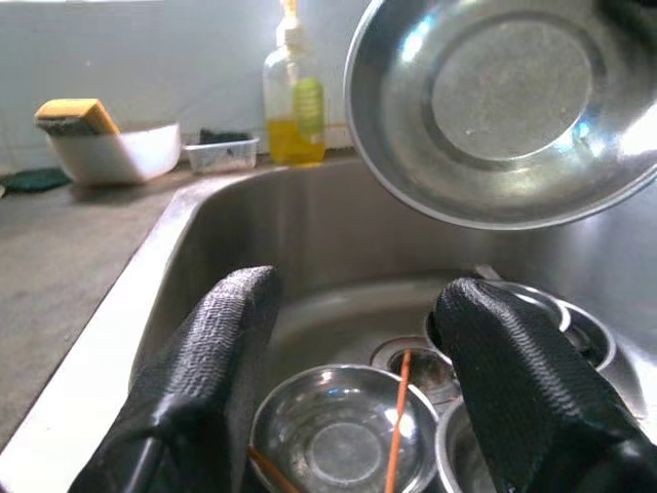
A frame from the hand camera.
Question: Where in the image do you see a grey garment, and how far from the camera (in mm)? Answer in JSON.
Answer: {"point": null, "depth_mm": null}

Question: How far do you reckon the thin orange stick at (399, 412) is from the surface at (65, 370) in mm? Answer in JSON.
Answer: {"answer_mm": 283}

